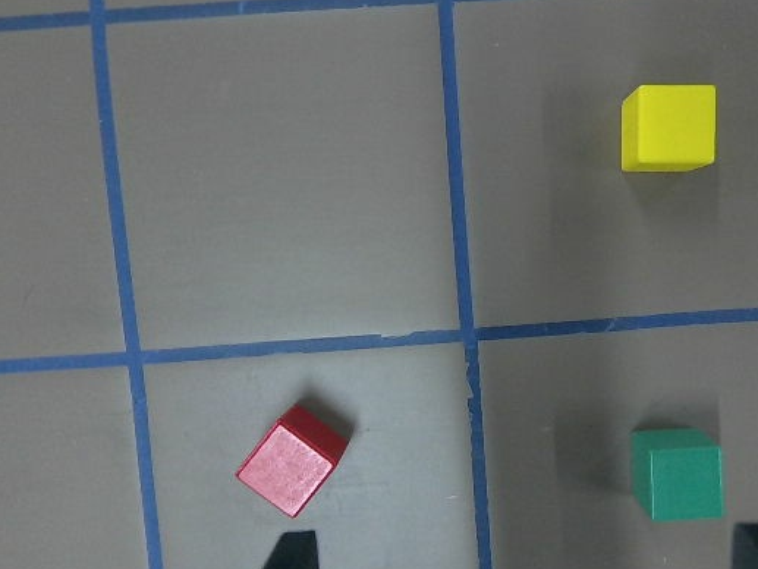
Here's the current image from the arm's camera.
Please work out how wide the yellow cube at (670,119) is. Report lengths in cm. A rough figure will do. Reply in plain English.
My estimate is 6 cm.

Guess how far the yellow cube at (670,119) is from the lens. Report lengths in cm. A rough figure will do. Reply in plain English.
About 45 cm.

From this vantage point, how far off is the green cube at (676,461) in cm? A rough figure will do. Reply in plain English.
47 cm.

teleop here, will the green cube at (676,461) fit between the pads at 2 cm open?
No.

